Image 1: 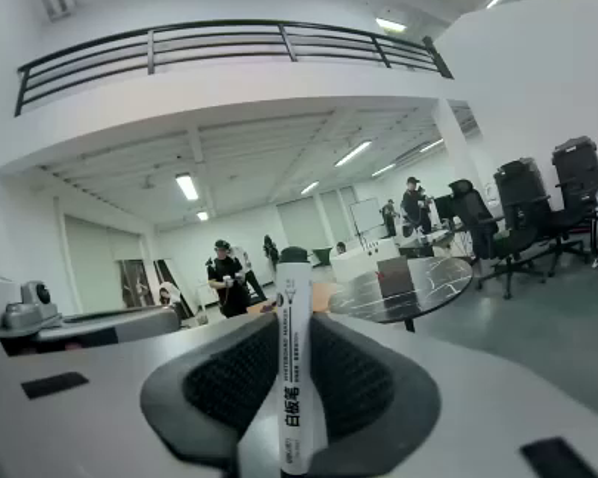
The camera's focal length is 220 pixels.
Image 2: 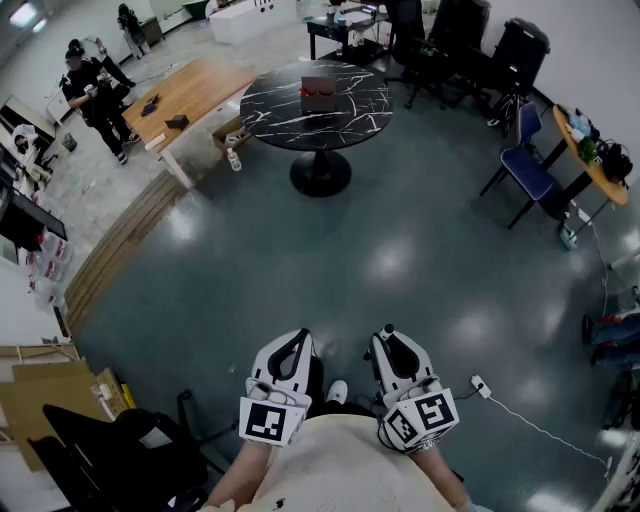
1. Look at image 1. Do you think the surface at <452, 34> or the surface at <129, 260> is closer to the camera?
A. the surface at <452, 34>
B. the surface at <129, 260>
A. the surface at <452, 34>
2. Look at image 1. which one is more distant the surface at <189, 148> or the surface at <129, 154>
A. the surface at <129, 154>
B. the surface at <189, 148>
B. the surface at <189, 148>
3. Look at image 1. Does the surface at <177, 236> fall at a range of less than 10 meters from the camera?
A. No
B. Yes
B. Yes
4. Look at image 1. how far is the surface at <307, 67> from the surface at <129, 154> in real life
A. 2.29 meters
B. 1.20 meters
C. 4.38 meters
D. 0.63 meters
A. 2.29 meters
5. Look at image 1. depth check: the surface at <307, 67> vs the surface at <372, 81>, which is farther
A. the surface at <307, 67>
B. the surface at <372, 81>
B. the surface at <372, 81>
